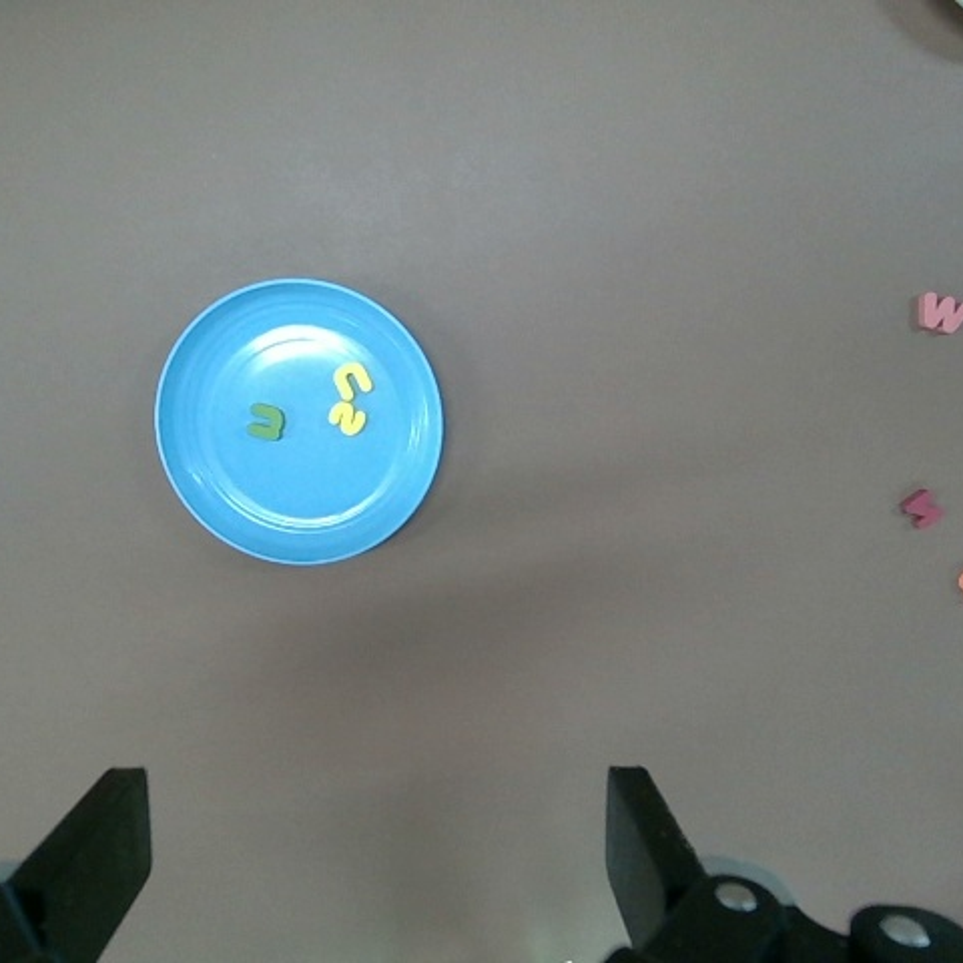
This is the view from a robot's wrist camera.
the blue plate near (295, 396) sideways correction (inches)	left: 3.3
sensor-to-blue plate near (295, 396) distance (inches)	21.5
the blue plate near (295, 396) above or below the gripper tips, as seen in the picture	above
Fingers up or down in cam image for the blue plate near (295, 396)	up
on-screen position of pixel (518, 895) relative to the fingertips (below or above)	below
